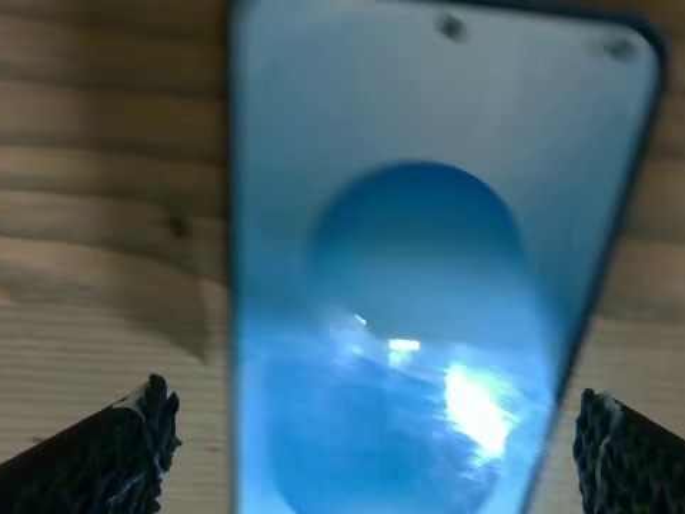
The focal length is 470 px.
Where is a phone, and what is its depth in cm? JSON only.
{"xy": [440, 123], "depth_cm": 9.1}
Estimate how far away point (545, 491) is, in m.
0.126
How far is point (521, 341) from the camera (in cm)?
10.5
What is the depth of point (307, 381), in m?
0.109
